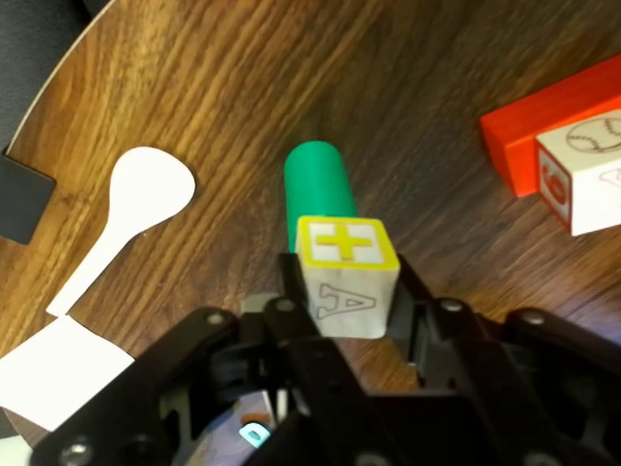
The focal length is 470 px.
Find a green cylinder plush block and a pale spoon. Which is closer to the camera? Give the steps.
Green cylinder plush block: at (317, 181), depth ≈ 19.4 cm
Pale spoon: at (146, 188), depth ≈ 22.7 cm
Depths: 19.4 < 22.7
Closer: green cylinder plush block
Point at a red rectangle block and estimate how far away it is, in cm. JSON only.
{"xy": [566, 107], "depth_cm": 18.6}
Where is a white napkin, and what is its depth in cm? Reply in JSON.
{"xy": [51, 371], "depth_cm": 33.3}
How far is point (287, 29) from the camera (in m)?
0.19
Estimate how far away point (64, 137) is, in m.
0.22
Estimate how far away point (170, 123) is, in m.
0.22
